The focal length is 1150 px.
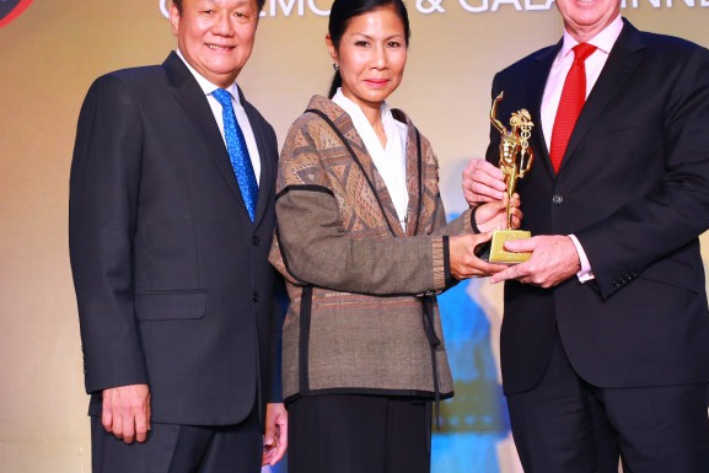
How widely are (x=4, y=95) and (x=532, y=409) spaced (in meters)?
2.72

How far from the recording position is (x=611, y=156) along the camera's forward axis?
8.03 ft

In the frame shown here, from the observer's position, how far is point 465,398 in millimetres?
4234

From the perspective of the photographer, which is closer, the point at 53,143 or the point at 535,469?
the point at 535,469

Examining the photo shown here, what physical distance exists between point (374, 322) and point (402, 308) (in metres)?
0.07

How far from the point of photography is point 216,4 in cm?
261

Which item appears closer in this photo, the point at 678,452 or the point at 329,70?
the point at 678,452

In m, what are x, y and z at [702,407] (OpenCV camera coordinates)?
(0.74, 0.36, 2.43)

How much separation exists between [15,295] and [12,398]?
0.38m

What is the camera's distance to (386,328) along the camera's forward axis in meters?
2.31

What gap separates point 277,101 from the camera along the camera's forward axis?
4.31 m

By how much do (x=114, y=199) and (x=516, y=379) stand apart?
3.08 feet

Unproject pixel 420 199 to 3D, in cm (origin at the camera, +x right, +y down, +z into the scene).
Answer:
(14, -8, 247)

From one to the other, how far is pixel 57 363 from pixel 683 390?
2.60 m

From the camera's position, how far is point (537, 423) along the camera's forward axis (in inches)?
96.4

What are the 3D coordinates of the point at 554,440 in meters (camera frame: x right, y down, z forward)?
(0.42, 0.43, 2.43)

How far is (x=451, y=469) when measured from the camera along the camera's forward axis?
13.8 feet

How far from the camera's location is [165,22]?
4.36 m

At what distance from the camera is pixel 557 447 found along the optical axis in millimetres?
2426

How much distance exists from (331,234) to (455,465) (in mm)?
2107
